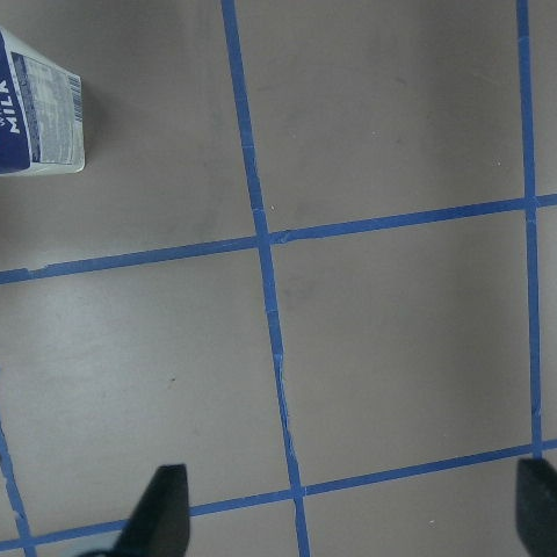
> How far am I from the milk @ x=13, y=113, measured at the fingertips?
It's 10.6 inches.
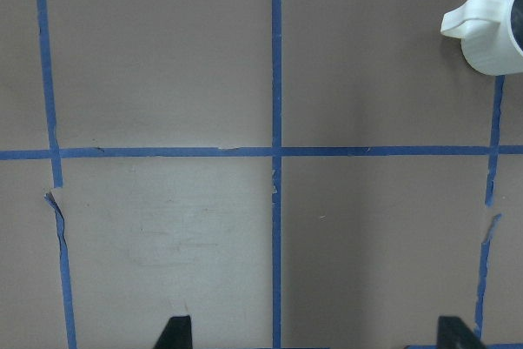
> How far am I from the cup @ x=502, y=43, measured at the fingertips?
It's 12.3 inches.
